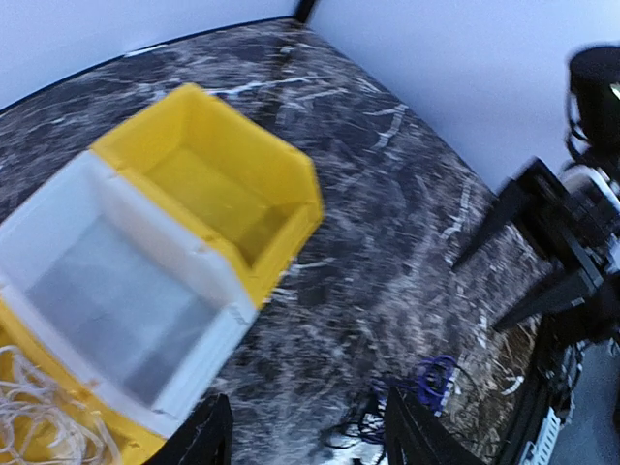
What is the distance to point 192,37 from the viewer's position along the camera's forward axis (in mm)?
461

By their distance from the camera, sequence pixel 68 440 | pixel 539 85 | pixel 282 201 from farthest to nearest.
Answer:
1. pixel 539 85
2. pixel 282 201
3. pixel 68 440

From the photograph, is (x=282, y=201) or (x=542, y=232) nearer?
(x=542, y=232)

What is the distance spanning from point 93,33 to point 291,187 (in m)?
0.356

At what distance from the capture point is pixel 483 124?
53.8 cm

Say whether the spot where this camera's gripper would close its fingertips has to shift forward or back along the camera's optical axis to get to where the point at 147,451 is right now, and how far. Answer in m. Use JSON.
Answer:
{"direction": "forward", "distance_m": 0.078}

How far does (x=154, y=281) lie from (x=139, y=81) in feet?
0.886

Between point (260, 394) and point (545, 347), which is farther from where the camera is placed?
point (545, 347)

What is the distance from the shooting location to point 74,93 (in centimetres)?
31.9

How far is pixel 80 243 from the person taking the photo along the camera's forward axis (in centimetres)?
24.9

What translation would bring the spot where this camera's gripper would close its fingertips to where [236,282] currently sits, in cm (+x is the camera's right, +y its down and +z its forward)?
(-4.8, -2.0, 13.6)

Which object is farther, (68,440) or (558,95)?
(558,95)

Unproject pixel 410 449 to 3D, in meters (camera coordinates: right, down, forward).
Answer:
(0.024, 0.048, 0.061)

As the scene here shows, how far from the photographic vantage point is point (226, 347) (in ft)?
0.754

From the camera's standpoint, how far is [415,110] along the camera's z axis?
2.019 feet

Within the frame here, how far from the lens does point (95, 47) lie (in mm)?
352

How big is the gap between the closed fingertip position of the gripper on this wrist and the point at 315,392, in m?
0.195

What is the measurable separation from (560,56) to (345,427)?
2.002 feet

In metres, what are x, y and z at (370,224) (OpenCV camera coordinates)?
(0.080, -0.011, 0.380)

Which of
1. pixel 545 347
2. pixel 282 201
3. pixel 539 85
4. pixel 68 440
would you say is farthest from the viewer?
pixel 539 85

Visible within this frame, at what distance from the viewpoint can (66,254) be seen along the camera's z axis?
240 mm

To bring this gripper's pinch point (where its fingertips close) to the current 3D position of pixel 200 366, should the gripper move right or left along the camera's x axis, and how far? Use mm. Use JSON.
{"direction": "left", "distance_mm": 73}

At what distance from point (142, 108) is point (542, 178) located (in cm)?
40.7

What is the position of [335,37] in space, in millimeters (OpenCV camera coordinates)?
(73, -423, 628)

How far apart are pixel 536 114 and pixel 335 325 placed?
50.5cm

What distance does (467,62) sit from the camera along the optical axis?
49.1 cm

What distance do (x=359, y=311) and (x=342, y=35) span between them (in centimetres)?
58.0
